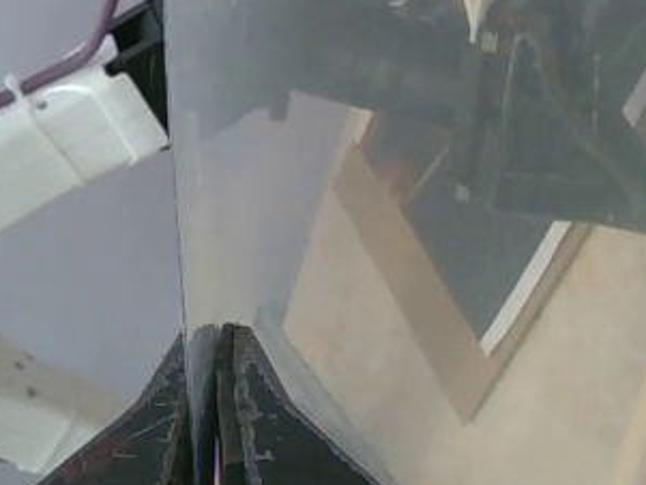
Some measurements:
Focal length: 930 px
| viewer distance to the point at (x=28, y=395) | 55 cm. |
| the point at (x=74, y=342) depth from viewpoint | 92 cm. |
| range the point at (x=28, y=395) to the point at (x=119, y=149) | 17 cm. |
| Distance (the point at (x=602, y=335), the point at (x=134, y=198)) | 50 cm. |
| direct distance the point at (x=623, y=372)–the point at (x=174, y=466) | 45 cm. |
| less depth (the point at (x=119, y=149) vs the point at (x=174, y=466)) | The point at (x=174, y=466). |
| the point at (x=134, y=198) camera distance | 89 cm. |
